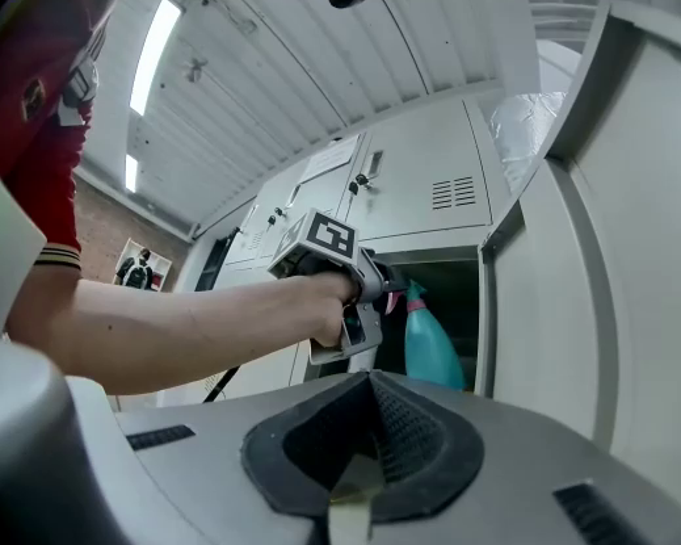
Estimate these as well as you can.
Q1. Is the separation between the point at [259, 200] and the camera under 40in?
1. No
2. Yes
A1. 2.

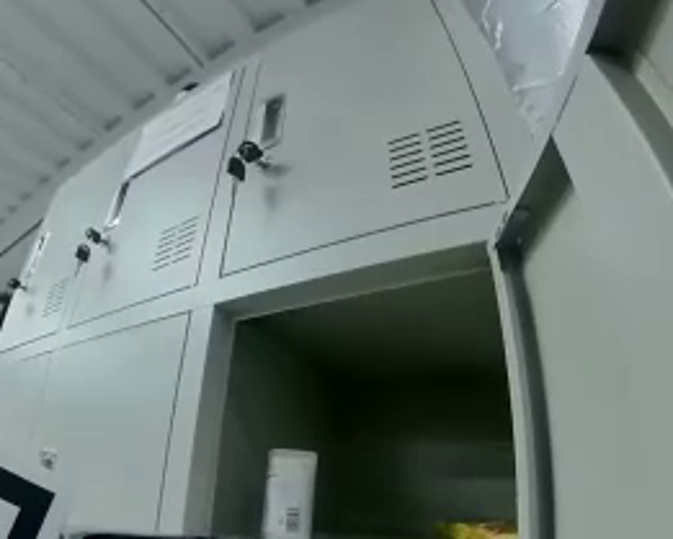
Q2. Is the separation between the point at [470, 65] and the camera under 20in?
1. Yes
2. No
A2. 1.

